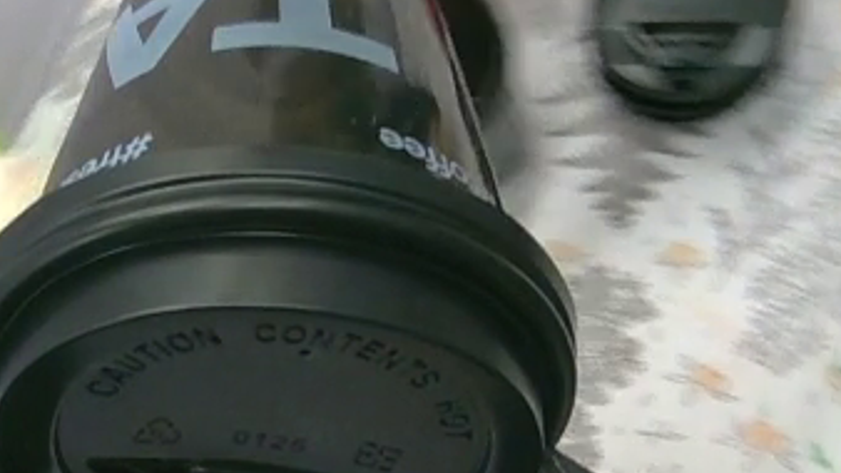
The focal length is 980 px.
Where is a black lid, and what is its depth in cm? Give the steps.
Pixel: (690, 1)
Endpoints: (595, 5), (783, 28)
Size in the image = √((783 - 595)² + (28 - 5)²) = 189 px
Actual size ≈ 8.5 cm
Distance from the camera = focal length · actual size / size in the image = 980 · 8.5 / 189 = 44.1 cm
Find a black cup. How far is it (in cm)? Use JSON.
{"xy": [264, 367], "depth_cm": 11.8}
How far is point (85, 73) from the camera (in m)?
0.675
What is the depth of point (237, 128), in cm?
12.4
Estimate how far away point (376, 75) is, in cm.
13.8
